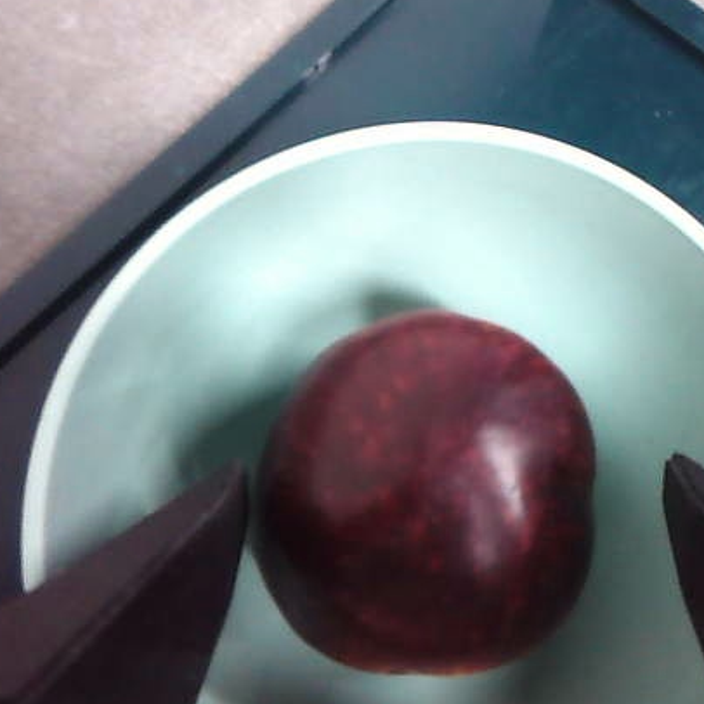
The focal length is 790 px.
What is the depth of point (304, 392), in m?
0.130
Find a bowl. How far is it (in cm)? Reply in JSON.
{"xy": [512, 229], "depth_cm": 15.7}
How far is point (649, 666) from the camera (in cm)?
13.9
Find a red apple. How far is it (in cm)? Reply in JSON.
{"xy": [429, 463], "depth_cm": 11.5}
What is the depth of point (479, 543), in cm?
11.4
